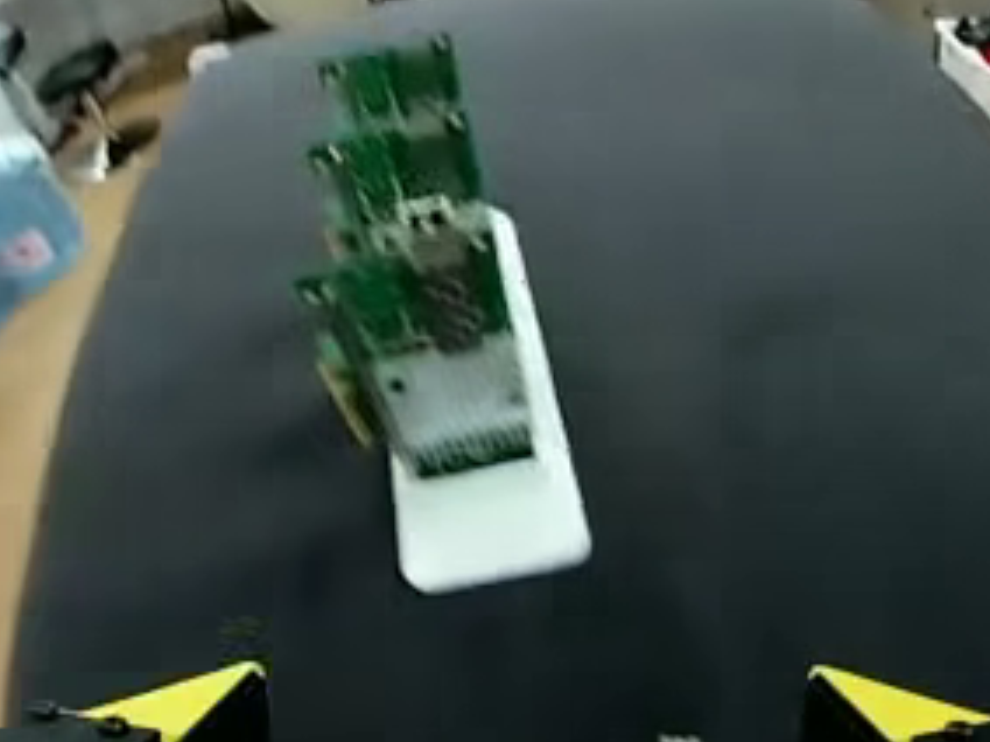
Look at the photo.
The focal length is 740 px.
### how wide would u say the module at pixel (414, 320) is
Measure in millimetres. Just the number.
61

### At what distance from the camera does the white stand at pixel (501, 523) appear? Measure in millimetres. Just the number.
319

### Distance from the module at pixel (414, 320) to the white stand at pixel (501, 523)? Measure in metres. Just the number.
0.120

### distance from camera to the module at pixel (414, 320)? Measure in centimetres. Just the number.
23.1

